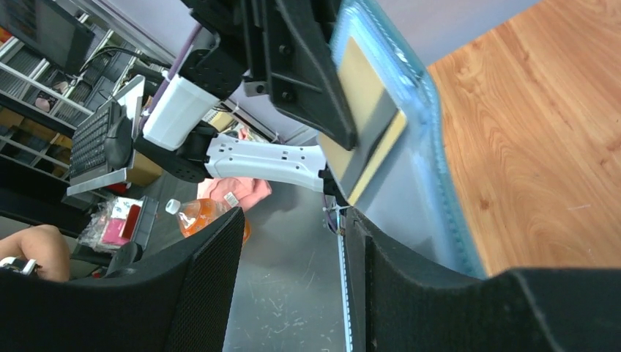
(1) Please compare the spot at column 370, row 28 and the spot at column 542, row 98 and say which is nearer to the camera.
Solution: The spot at column 370, row 28.
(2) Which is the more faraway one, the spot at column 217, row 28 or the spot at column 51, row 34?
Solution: The spot at column 51, row 34.
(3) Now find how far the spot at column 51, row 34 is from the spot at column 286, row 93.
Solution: 59 cm.
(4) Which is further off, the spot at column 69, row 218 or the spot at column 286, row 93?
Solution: The spot at column 69, row 218.
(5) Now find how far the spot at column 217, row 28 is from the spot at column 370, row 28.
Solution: 20 cm.
